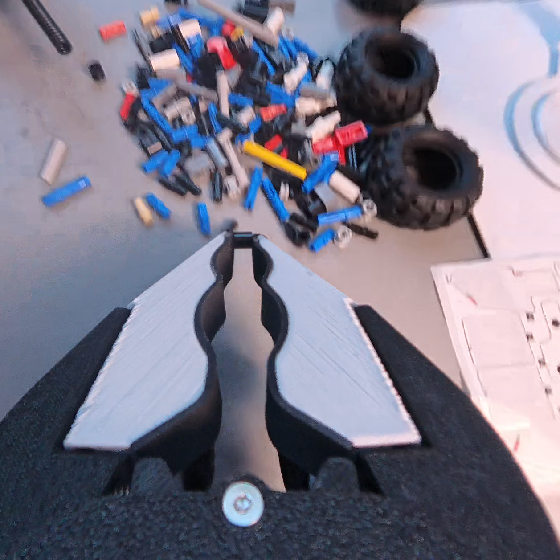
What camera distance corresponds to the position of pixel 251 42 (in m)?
0.21

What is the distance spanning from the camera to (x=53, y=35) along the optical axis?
0.512 feet

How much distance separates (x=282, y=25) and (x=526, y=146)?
6.43 inches

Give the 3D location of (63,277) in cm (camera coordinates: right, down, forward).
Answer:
(-10.4, -0.1, 16.0)

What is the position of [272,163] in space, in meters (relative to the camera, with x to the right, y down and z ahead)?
(-0.006, -0.062, 0.188)

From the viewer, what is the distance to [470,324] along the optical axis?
0.19 meters

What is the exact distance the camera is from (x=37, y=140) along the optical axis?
17.7 cm

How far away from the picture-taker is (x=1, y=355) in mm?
146

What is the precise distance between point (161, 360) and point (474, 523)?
2.44 inches

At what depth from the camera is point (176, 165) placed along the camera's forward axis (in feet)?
0.61

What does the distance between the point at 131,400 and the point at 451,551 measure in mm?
56

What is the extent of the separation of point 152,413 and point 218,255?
0.06m

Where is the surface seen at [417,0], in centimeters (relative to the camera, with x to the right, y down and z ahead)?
(8.4, -17.7, 23.4)

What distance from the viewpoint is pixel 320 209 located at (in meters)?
0.19

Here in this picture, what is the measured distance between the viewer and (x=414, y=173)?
0.673ft

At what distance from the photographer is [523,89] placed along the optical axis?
0.777ft
